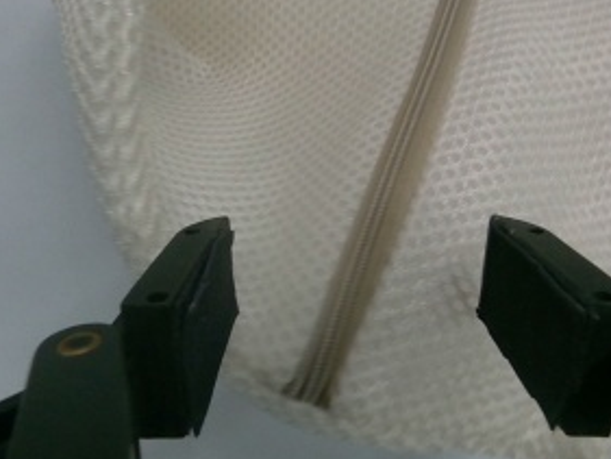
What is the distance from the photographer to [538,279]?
7.8 cm

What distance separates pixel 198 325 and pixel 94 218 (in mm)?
126

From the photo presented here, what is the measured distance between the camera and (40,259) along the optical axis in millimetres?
169

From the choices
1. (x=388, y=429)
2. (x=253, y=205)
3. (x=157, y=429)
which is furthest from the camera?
(x=253, y=205)

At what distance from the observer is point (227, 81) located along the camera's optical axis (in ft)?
0.625

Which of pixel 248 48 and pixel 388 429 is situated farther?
pixel 248 48

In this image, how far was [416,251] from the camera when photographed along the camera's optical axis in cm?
12.8

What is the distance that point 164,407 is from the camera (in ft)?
0.226

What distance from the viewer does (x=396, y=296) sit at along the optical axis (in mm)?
122

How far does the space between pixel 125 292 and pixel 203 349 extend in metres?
0.111

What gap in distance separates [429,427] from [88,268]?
12.9cm

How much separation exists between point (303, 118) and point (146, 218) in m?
0.074

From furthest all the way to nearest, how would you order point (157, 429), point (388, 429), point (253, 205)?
point (253, 205), point (388, 429), point (157, 429)

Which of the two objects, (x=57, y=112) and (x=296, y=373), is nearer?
(x=296, y=373)

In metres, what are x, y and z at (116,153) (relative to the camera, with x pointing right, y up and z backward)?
(-0.050, 0.020, -0.126)

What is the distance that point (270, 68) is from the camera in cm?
19.1

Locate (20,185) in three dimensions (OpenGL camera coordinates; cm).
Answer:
(-10.5, 1.6, -17.5)

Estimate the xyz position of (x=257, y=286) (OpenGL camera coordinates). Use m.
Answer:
(-0.014, -0.017, -0.143)

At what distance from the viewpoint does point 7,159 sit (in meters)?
0.176

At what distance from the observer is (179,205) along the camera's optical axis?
15.9 centimetres

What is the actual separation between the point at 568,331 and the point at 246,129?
0.448 feet

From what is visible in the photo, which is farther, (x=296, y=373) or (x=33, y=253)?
(x=33, y=253)
